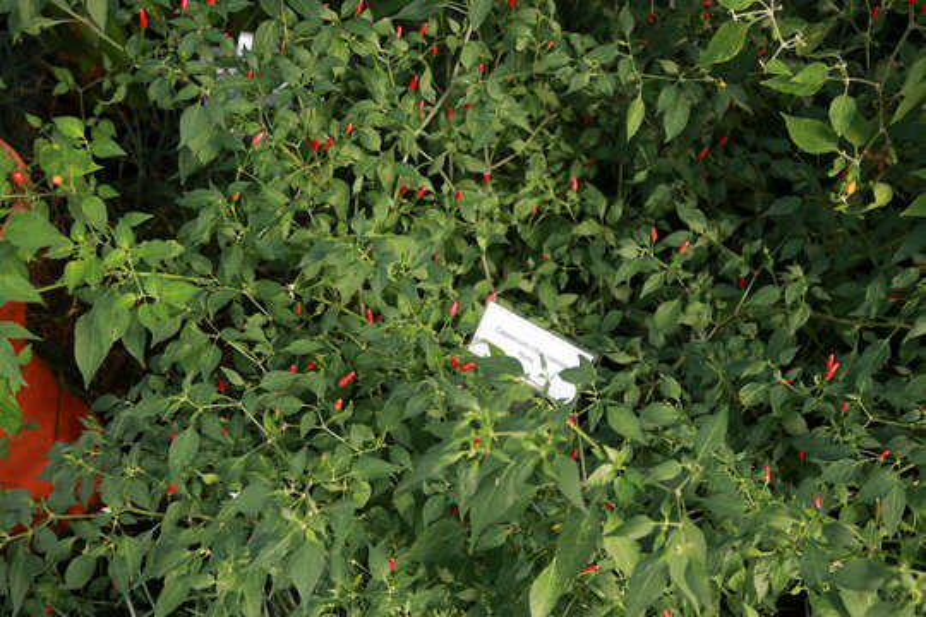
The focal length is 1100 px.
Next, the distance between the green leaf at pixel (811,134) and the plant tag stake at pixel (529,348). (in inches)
11.8

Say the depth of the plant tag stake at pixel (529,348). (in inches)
38.4

